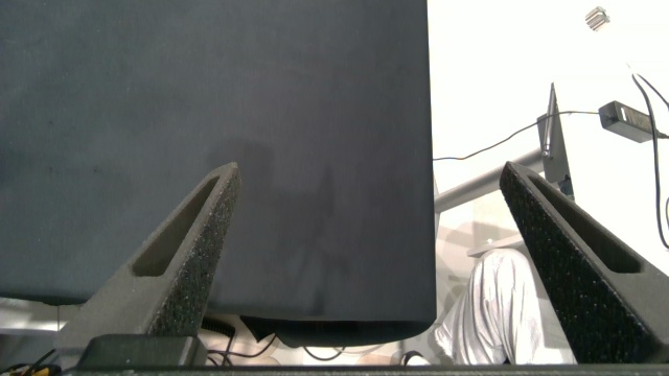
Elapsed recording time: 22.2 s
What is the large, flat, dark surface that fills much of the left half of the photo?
It appears to be a dark mat or tabletop with a rounded corner.

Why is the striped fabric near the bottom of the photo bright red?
The fabric is not bright red; it is white or pale grey.

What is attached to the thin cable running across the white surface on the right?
A small dark rectangular box is attached to the cable.

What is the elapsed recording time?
22.2 s

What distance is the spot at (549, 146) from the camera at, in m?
0.717 metres or so.

